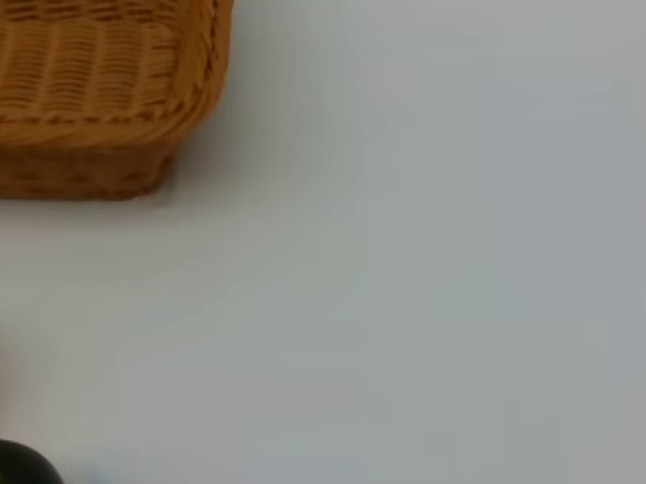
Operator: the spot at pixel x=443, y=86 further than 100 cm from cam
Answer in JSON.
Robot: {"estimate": false}
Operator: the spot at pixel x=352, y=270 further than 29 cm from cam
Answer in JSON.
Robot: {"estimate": true}
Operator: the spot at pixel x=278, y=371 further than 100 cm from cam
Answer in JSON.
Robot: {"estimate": false}
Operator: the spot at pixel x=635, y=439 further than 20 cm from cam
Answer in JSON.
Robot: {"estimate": true}
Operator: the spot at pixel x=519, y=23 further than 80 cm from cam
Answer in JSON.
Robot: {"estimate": false}
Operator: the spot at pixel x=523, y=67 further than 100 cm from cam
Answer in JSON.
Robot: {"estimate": false}
